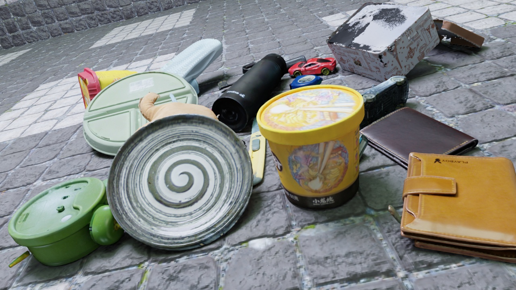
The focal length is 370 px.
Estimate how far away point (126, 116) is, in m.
0.709
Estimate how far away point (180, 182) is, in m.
0.448
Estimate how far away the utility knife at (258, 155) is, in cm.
57.8
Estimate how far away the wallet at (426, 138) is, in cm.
49.9
